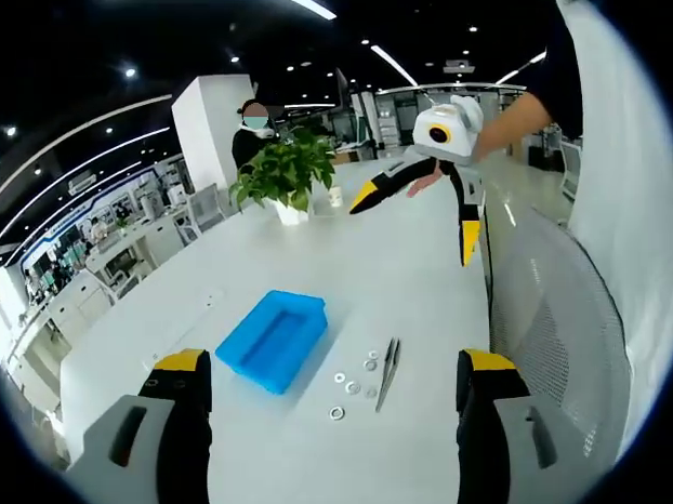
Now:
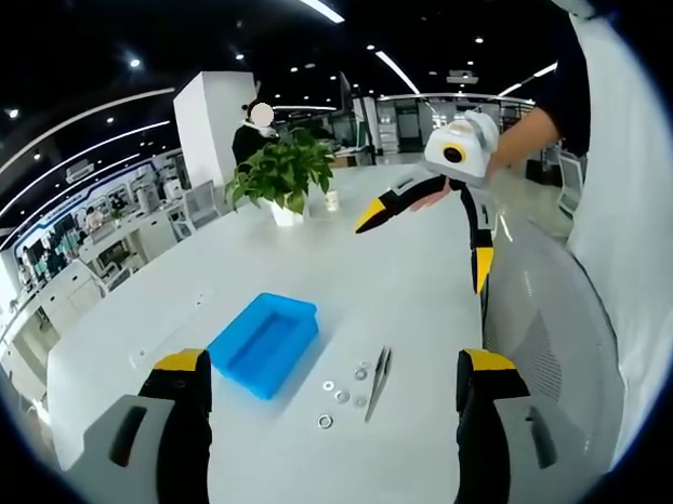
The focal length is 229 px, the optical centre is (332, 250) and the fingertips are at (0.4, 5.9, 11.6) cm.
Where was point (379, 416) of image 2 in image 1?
[389, 407]
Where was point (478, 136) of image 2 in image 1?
[462, 117]
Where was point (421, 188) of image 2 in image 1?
[412, 170]
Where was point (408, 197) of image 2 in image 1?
[399, 179]
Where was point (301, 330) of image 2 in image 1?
[310, 325]
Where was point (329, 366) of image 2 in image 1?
[339, 358]
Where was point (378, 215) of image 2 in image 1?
[370, 196]
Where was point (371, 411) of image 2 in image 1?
[382, 401]
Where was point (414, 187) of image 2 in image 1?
[405, 169]
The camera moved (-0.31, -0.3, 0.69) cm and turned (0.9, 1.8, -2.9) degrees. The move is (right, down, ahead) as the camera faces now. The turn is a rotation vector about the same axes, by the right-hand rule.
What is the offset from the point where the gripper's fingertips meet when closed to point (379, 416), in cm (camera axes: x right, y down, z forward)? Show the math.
In image 1: (389, 407)
Lens distortion: too large to triangulate
Depth ~ 22.1 cm
Right of the camera ~ 5.7 cm
Down from the camera ~ 20.2 cm
From the fingertips = (right, down, depth) - fingertips = (5.7, 20.2, 22.1) - (0.4, 5.9, 11.6) = (5.3, 14.3, 10.5) cm
Between the fingers? no
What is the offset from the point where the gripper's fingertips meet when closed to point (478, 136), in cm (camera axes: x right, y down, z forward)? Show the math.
In image 1: (462, 117)
Lens distortion: too large to triangulate
Depth ~ 18.9 cm
Right of the camera ~ 15.9 cm
Down from the camera ~ -12.4 cm
From the fingertips = (right, down, depth) - fingertips = (15.9, -12.4, 18.9) - (0.4, 5.9, 11.6) = (15.5, -18.3, 7.3) cm
Between the fingers? no
